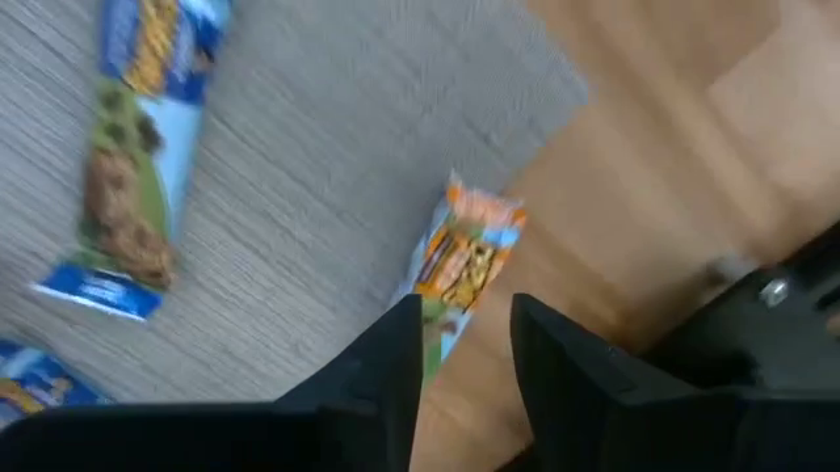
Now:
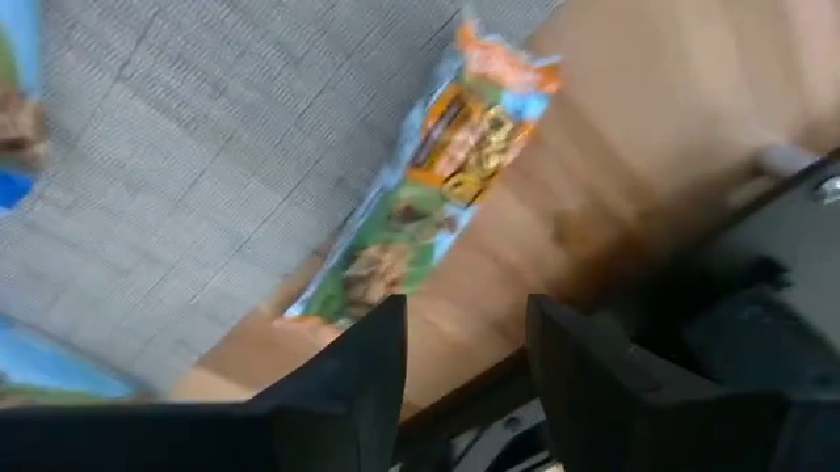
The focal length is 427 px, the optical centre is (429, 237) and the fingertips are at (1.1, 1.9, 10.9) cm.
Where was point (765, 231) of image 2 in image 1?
[722, 330]
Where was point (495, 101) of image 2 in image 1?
[476, 235]
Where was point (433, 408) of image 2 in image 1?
out of view
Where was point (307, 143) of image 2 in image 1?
[345, 267]
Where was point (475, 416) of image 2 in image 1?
out of view
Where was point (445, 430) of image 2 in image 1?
out of view
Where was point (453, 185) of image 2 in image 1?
[450, 296]
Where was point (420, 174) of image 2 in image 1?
[425, 288]
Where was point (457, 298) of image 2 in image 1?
[467, 393]
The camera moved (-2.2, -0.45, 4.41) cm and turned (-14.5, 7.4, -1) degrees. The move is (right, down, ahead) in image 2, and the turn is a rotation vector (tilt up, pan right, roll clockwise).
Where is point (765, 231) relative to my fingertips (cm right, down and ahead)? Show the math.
Match in image 1: (722, 330)
Lens distortion: small
Corrected for the turn = (722, 330) rotated by (14.5, -7.4, 1) degrees = (641, 222)
Shift in x = 641 - 765 = -124 px
Pixels from centre = 641 - 429 = 212 px
Depth = (focal length * move right - pixels from centre * move ahead) / shift = (427 * (-2.2) - 212 * 4.41) / (-124) = (-939.4 - 934.92) / (-124) = -1874.32 / (-124) = 15.1 cm
Right of the camera ≈ 12.1 cm
Down from the camera ≈ -0.2 cm
Offset = (right, down, depth) - fingertips = (12.1, -0.2, 15.1) - (1.1, 1.9, 10.9) = (11.0, -2.1, 4.2) cm
Between the fingers? no
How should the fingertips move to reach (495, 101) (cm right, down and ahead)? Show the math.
Match in image 1: (476, 235)
Lens distortion: small
Corrected for the turn = (476, 235) rotated by (14.5, -7.4, 1) degrees = (422, 125)
Shift in x = 422 - 495 = -73 px
Pixels from centre = 422 - 429 = -7 px
Depth = (focal length * move right - pixels from centre * move ahead) / shift = (427 * (-2.2) - (-7) * 4.41) / (-73) = (-939.4 - (-30.87)) / (-73) = -908.53 / (-73) = 12.4 cm
Right of the camera = (x - centre x) * depth / focal length = (495 - 429) * 12.4 / 427 = 1.9 cm
Down from the camera = (y - centre y) * depth / focal length = (101 - 237) * 12.4 / 427 = -3.9 cm
Offset = (right, down, depth) - fingertips = (1.9, -3.9, 12.4) - (1.1, 1.9, 10.9) = (0.8, -5.8, 1.5) cm
Between the fingers? no
